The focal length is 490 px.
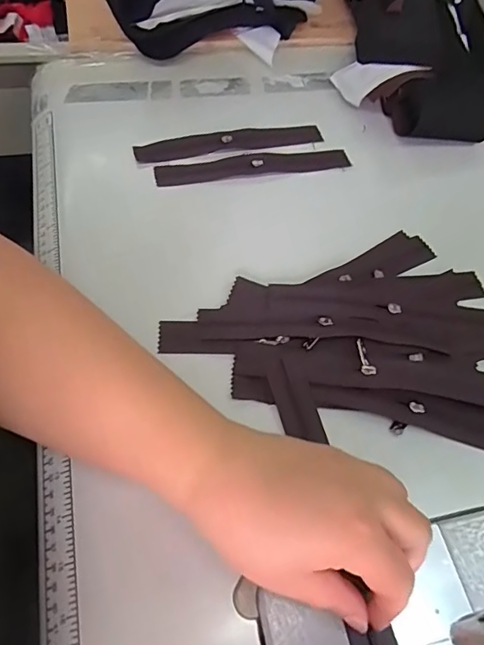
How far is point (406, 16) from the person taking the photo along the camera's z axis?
0.497 m

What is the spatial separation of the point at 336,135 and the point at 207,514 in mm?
385

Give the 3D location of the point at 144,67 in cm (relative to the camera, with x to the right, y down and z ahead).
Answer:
(-10.4, -27.2, 49.7)

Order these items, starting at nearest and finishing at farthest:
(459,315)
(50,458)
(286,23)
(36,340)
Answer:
(36,340)
(50,458)
(459,315)
(286,23)

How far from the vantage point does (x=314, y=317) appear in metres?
0.365

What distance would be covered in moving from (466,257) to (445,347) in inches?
4.71

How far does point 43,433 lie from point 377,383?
216 millimetres

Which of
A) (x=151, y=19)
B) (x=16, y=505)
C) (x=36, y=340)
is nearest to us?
(x=36, y=340)

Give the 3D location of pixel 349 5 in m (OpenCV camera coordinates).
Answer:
(0.136, -0.402, 0.595)

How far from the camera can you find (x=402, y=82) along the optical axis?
47.3 cm

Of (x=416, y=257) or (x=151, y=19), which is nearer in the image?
(x=416, y=257)

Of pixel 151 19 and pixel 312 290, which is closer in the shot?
pixel 312 290

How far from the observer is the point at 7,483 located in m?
0.368

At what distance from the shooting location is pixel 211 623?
0.905ft

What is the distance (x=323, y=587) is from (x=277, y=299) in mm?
189

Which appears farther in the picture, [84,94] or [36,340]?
[84,94]

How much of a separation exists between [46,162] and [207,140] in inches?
6.03

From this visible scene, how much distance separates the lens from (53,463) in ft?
1.038

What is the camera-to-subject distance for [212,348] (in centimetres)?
35.4

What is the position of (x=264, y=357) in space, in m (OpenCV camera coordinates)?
(0.016, 0.024, 0.352)

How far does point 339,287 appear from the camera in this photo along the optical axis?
1.247 feet

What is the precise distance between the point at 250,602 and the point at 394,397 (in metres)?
0.156

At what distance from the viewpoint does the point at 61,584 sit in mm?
284
